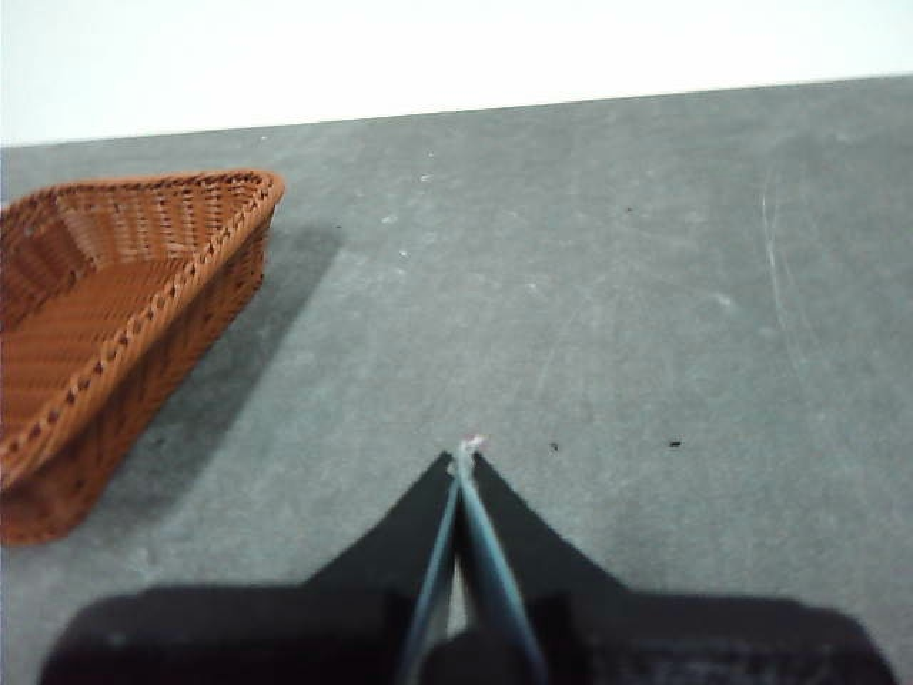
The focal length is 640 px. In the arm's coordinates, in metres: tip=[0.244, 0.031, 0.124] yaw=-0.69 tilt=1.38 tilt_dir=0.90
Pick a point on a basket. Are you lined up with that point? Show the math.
Basket: pixel (129, 271)
Going straight down, the gripper lands: below the image
Offset right in the image ≈ -0.258 m
Offset up in the image ≈ 0.329 m
Image right, in the arm's axes = (cos(yaw), sin(yaw)) = (cos(-0.69), sin(-0.69)) = (0.771, -0.637)
Image up, in the arm's axes = (-sin(yaw), cos(yaw)) = (0.637, 0.771)
Move = offset right × image right + offset up × image up = -0.258 × (0.771, -0.637) + 0.329 × (0.637, 0.771) = (0.011, 0.418) m
Target = tip + move = (0.244, 0.031) + (0.011, 0.418) = (0.255, 0.449) m
Length of the move = √(0.011² + 0.418²) = 0.418 m
Lined up (within 0.02 m)? 0.418 ≥ 0.02, so no
